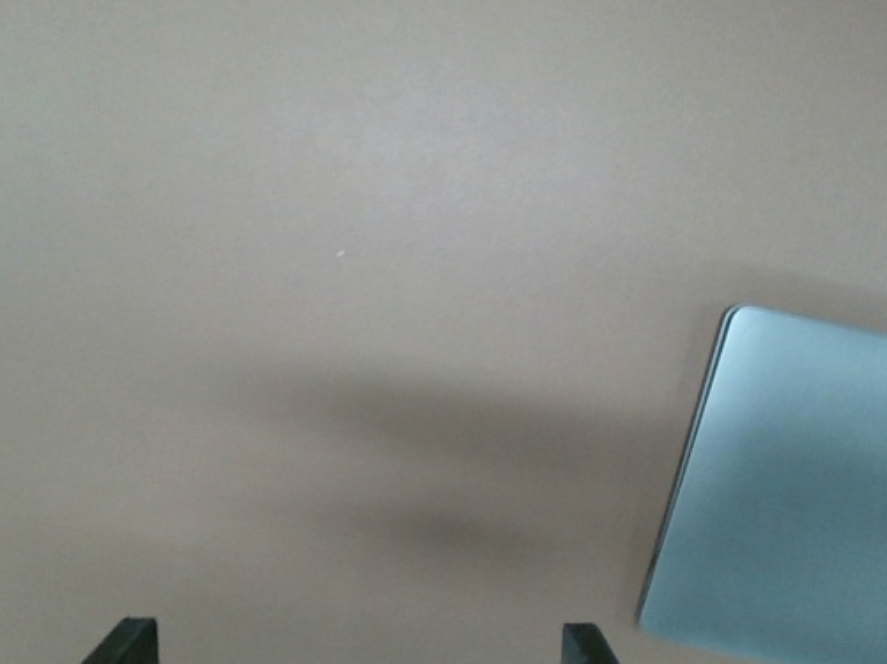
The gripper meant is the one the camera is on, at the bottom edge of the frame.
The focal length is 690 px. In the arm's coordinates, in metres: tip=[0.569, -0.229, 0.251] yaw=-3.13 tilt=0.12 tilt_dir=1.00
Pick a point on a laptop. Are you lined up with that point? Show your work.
Laptop: at (825, 510)
Spot straight below the gripper: (415, 400)
Gap right in the picture: about 0.243 m
Gap up in the picture: about -0.067 m
Picture right, in the arm's axes = (cos(yaw), sin(yaw)) = (cos(-3.13), sin(-3.13)) = (-1.000, -0.012)
Picture up, in the arm's axes = (-sin(yaw), cos(yaw)) = (0.012, -1.000)
Move = gap right * picture right + gap up * picture up = 0.243 * (-1.000, -0.012) + (-0.067) * (0.012, -1.000) = (-0.244, 0.064) m
Target = tip + move = (0.569, -0.229) + (-0.244, 0.064) = (0.325, -0.165) m
Distance to move = sqrt((-0.244)^2 + 0.064^2) = 0.252 m
Lined up (within 0.02 m)? 0.252 >= 0.02, so no
